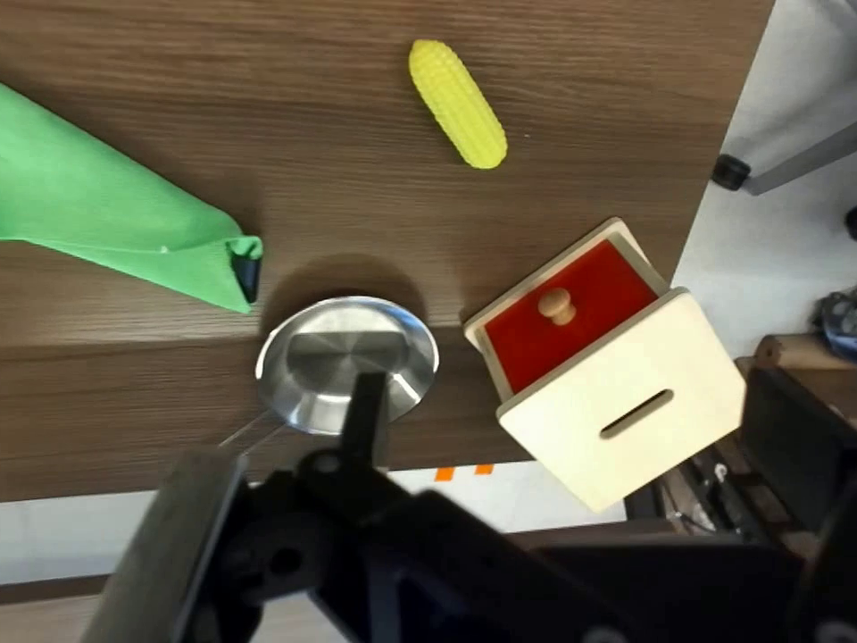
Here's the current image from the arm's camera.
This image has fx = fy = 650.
Where along the depth axis is the round wooden knob, counting from the camera? Tell me briefly.

Roughly 49.0 centimeters.

How long is the corn please? Tell me briefly.

Looks like 8.9 centimeters.

how far away is the corn from the camera in this shot
Answer in a sentence.

It's roughly 39.3 centimeters from the lens.

I'm about to grab the corn. How wide is it? Tell me briefly.

3.2 centimeters

